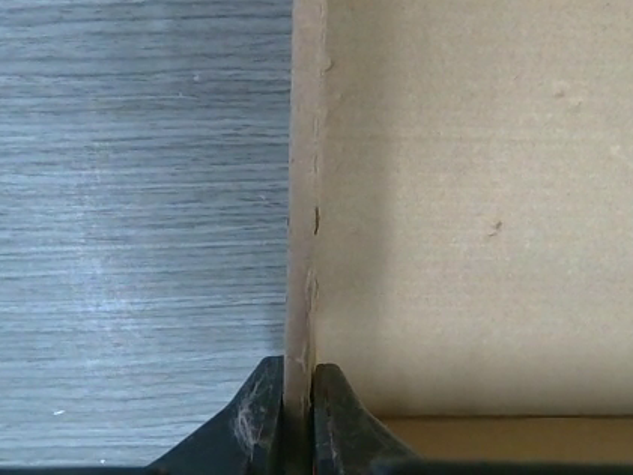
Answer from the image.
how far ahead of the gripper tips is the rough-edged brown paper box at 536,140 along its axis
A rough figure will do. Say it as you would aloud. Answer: Four centimetres
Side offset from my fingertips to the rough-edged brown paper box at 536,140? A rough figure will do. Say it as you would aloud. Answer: Right six centimetres
